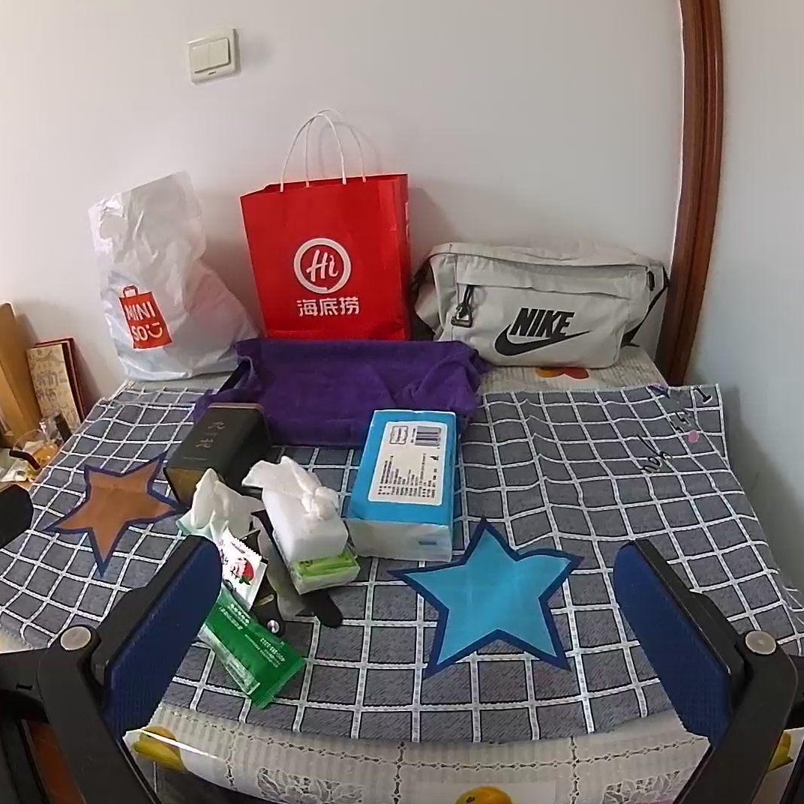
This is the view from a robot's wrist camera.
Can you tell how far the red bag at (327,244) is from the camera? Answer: 62.3 cm
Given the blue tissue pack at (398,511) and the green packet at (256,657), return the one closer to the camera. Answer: The green packet
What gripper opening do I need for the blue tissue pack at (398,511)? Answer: 9.1 cm
